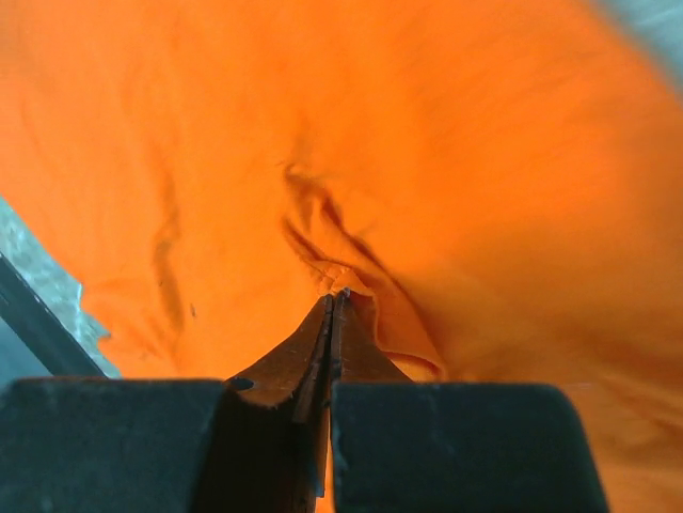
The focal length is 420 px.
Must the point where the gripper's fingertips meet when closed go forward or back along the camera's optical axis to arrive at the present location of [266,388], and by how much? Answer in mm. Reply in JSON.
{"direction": "back", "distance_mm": 77}

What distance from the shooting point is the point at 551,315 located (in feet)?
0.435

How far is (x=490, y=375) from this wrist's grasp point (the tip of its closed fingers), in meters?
0.064

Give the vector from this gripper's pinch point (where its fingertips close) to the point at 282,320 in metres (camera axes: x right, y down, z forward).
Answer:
(-0.028, 0.014, 0.056)

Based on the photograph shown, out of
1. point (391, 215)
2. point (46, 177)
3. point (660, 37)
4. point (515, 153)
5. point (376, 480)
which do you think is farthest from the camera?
point (46, 177)

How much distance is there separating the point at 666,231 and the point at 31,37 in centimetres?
27.4

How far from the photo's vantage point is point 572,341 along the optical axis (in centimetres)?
13.3

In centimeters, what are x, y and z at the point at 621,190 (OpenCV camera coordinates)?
(6.9, -1.6, 10.6)

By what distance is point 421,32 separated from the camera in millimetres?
113

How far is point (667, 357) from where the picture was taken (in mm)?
119

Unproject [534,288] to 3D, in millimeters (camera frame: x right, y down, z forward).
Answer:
(58, 11, 131)

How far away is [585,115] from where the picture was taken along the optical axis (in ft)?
0.337

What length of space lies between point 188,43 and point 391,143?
88mm

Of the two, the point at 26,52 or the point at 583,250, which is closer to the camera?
the point at 583,250

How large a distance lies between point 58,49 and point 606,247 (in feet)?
0.798

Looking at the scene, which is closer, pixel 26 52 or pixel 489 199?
pixel 489 199

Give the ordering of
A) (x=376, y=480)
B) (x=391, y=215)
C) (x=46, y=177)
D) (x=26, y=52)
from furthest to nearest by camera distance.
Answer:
1. (x=46, y=177)
2. (x=26, y=52)
3. (x=391, y=215)
4. (x=376, y=480)

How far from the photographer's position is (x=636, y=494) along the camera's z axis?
142 millimetres

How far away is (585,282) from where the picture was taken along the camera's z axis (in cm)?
12.2

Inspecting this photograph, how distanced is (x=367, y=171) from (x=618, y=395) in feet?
0.356

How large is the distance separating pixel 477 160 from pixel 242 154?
0.093 metres

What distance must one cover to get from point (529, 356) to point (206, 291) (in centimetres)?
16.4

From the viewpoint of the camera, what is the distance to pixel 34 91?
8.77 inches

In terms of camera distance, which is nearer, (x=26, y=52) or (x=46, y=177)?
(x=26, y=52)

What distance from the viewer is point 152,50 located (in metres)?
0.166

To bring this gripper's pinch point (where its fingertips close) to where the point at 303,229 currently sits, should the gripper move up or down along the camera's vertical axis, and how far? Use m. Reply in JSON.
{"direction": "up", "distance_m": 0.028}

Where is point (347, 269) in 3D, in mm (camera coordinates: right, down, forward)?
(-1, 6, 163)
